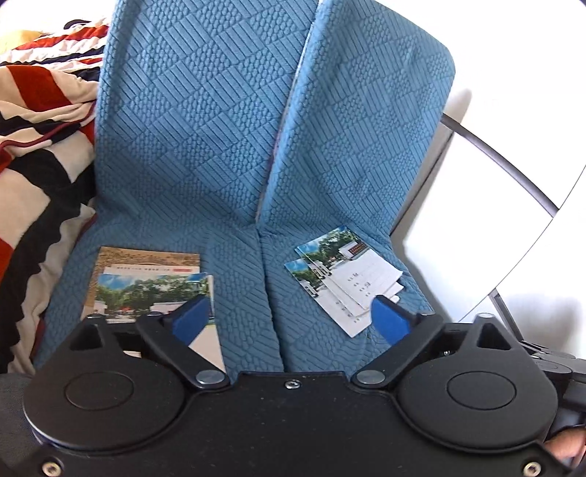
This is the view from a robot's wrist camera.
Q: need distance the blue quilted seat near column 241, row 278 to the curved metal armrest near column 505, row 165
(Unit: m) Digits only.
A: 0.625
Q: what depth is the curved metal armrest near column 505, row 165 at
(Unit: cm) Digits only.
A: 49.0
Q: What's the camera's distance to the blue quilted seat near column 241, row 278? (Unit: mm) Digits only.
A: 472
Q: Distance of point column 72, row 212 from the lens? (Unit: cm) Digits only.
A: 36.5
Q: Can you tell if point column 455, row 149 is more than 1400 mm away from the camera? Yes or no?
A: no
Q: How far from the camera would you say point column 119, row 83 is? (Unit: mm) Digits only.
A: 355
